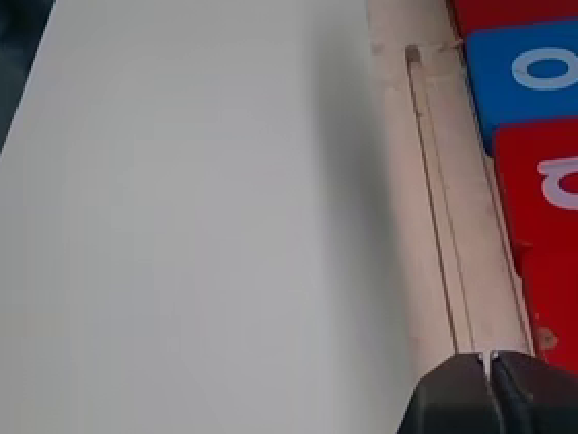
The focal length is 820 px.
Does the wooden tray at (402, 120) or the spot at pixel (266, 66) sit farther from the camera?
The spot at pixel (266, 66).
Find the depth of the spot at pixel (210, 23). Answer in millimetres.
220mm.
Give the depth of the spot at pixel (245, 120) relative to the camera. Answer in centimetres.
18.9cm.
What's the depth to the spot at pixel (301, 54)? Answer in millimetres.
203mm.
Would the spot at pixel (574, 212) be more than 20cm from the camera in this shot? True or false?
False.
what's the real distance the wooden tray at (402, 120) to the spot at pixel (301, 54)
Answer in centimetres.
5.2cm.
